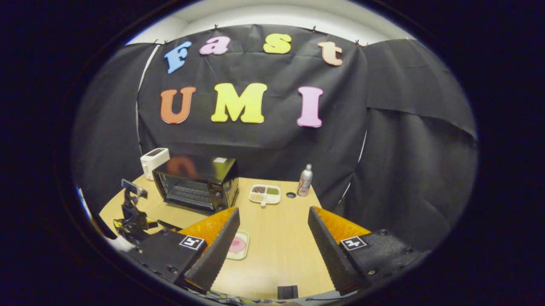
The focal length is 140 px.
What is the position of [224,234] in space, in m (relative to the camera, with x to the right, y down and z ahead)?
(-0.042, 0.075, 0.090)

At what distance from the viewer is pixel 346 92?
69.3 cm

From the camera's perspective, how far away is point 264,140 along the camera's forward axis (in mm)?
810

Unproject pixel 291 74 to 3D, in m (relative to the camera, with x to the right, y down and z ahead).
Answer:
(0.104, -0.567, 0.684)

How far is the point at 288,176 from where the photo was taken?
876 millimetres

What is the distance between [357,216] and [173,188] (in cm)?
108.1

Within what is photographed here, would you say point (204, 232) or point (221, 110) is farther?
point (221, 110)

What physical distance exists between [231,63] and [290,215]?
1041mm

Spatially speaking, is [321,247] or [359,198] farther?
[359,198]

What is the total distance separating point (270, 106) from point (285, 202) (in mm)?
608

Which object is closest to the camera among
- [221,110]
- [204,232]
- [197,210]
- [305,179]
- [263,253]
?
[204,232]

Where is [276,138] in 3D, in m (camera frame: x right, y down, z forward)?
(0.015, -0.118, 0.803)

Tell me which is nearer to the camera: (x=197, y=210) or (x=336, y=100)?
(x=197, y=210)

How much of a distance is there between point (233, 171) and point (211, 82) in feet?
2.225

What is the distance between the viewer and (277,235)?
0.413 meters

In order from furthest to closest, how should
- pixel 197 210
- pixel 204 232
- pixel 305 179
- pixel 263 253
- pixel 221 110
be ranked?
pixel 221 110, pixel 305 179, pixel 197 210, pixel 263 253, pixel 204 232

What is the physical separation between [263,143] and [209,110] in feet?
1.412

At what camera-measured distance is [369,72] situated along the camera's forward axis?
598 millimetres

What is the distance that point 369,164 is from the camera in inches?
26.97

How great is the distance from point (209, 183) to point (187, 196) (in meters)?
0.229

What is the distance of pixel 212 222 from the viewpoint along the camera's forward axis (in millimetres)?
104

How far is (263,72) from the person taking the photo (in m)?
0.684

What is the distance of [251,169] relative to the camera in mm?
870
